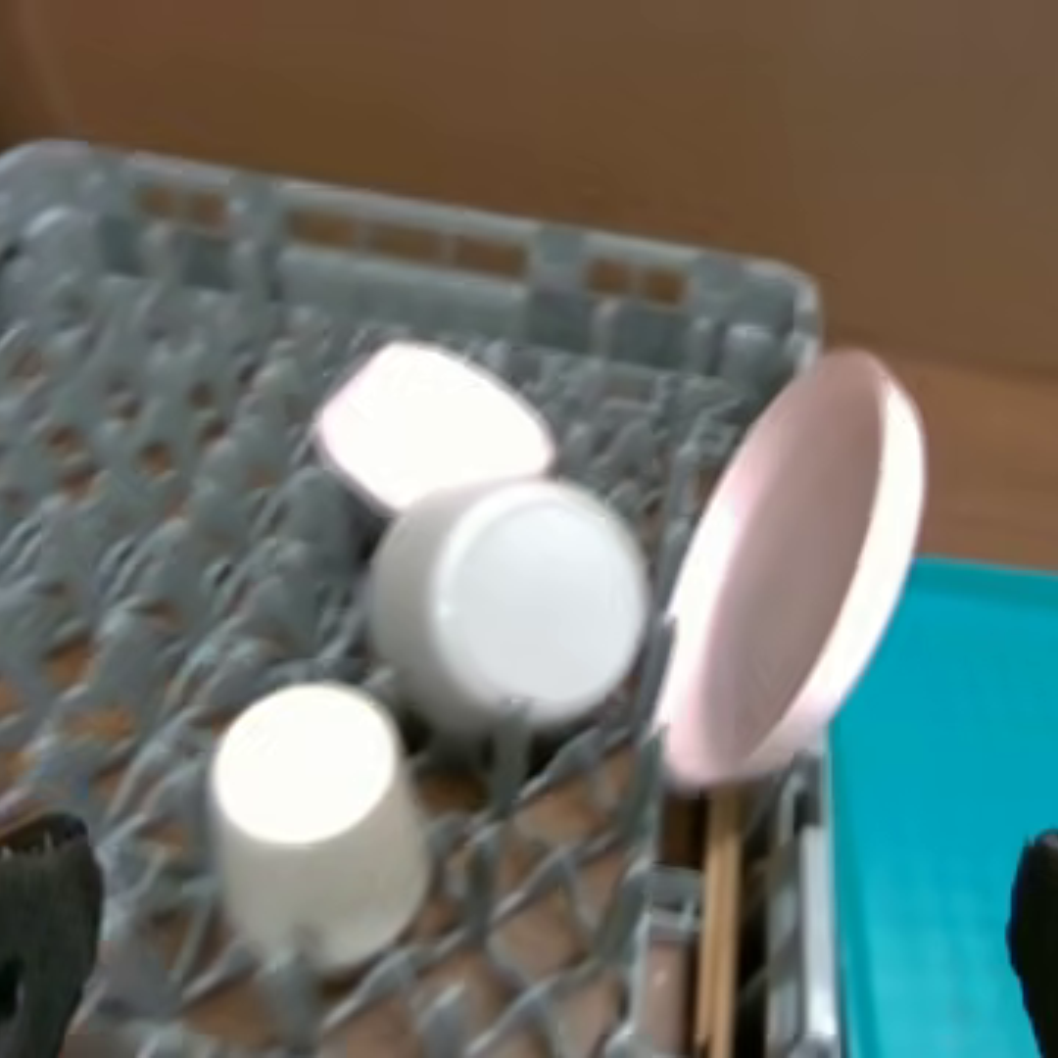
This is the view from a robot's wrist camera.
(1) In the real world, how wide is the cup in meters? A rough figure will do.
Solution: 0.07
